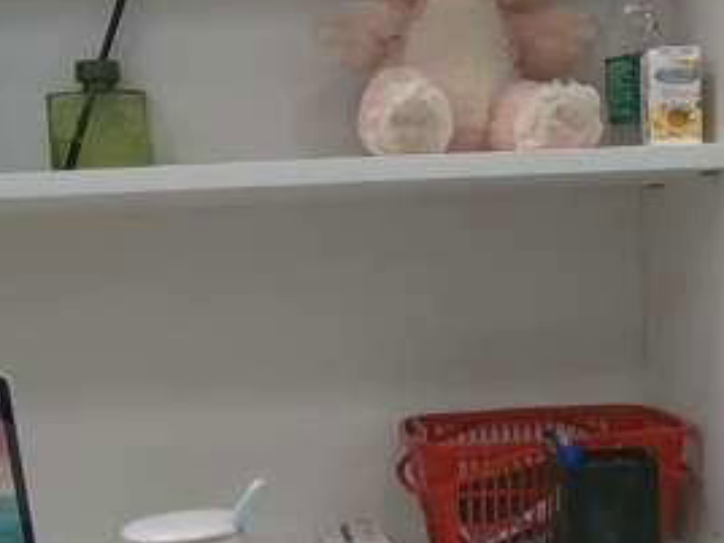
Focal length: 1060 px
[request] The spot at pixel (244, 312) is it farther from camera than the spot at pixel (6, 417)? (yes/no)
[reply] yes
[request] How far is the spot at pixel (93, 158) from where the picture was taken, in inches?
[reply] roughly 38.7 inches
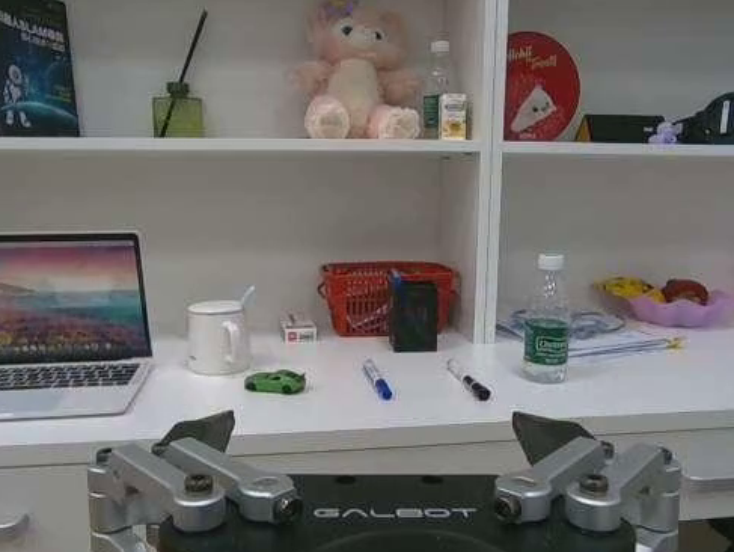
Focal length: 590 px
[request] How far is the spot at pixel (124, 83) from where the picture was taken, in inches?
[reply] roughly 42.9 inches
